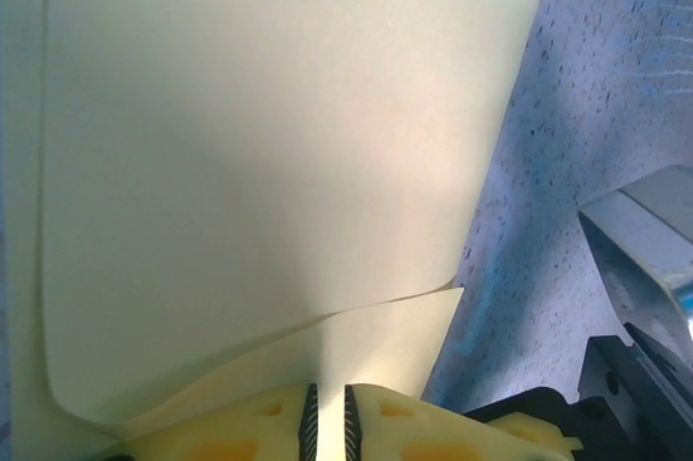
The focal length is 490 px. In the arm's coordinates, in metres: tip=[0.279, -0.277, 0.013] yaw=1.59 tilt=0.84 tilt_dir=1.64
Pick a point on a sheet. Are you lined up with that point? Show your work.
Sheet: at (273, 114)
Going straight down, the gripper lands at: (313, 394)
Offset right in the picture ≈ -0.006 m
Offset up in the picture ≈ 0.056 m
Picture right, in the arm's axes = (cos(yaw), sin(yaw)) = (cos(1.59), sin(1.59)) = (-0.019, 1.000)
Picture up, in the arm's axes = (-sin(yaw), cos(yaw)) = (-1.000, -0.019)
Move = offset right × picture right + offset up × picture up = -0.006 × (-0.019, 1.000) + 0.056 × (-1.000, -0.019) = (-0.056, -0.007) m
Target = tip + move = (0.279, -0.277) + (-0.056, -0.007) = (0.223, -0.284) m
Distance to move = √((-0.056)² + (-0.007)²) = 0.056 m
Lined up (within 0.02 m)? 0.056 ≥ 0.02, so no
